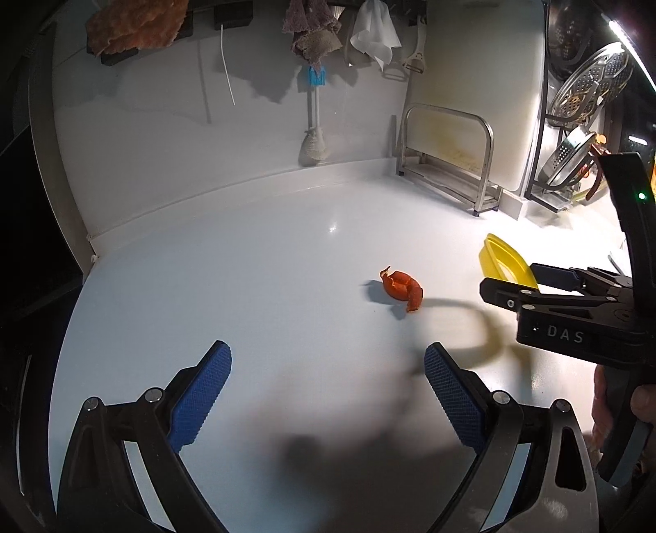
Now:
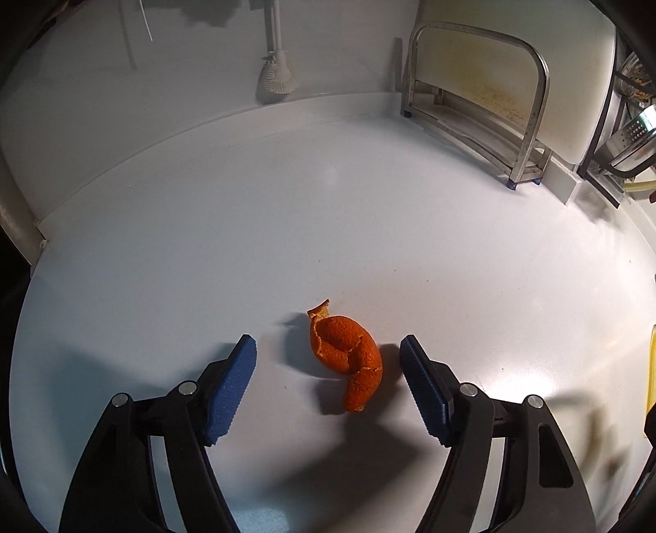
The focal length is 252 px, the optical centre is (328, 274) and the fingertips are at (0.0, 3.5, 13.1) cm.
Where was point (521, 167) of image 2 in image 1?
[481, 201]
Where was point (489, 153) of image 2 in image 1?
[460, 195]
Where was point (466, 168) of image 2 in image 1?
[444, 207]
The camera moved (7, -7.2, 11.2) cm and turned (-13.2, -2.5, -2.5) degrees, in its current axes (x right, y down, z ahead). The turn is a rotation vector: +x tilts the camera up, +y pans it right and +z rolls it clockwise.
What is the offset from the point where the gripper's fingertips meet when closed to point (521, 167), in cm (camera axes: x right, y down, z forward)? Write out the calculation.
Same point in image 1: (481, 201)
Lens distortion: too large to triangulate
Depth ≈ 18.6 cm
Right of the camera ≈ 20.1 cm
Down from the camera ≈ -11.1 cm
From the fingertips = (right, down, depth) - fingertips = (20.1, -11.1, 18.6) - (0.0, 3.5, 13.1) = (20.1, -14.6, 5.5) cm
If I closed now, would that point be between the fingertips? no
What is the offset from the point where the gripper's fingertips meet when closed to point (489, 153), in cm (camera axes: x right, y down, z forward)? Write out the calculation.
Same point in image 1: (460, 195)
Lens distortion: too large to triangulate
Depth ≈ 22.0 cm
Right of the camera ≈ 18.5 cm
Down from the camera ≈ -13.9 cm
From the fingertips = (right, down, depth) - fingertips = (18.5, -13.9, 22.0) - (0.0, 3.5, 13.1) = (18.5, -17.4, 8.9) cm
If I closed now, would that point be between the fingertips? no
